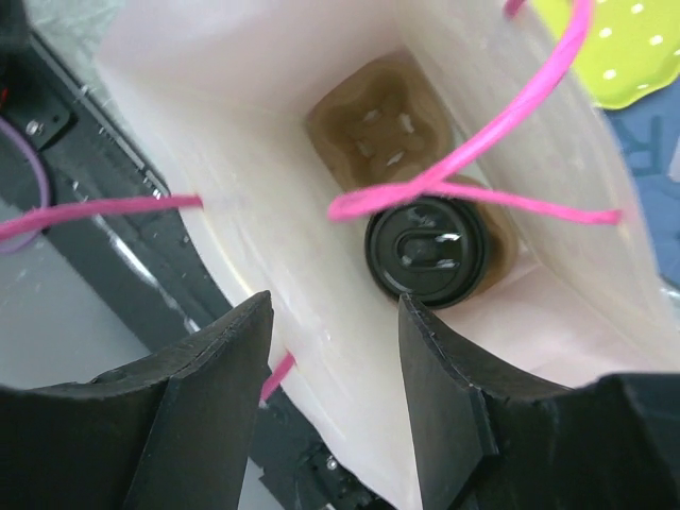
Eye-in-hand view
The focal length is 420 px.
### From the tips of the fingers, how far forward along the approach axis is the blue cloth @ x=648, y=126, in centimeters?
26.5 centimeters.

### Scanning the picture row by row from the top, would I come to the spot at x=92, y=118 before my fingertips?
Yes.

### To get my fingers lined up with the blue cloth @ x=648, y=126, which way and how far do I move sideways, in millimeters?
Just about 289 millimeters to the right.

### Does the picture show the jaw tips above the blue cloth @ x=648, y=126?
No.

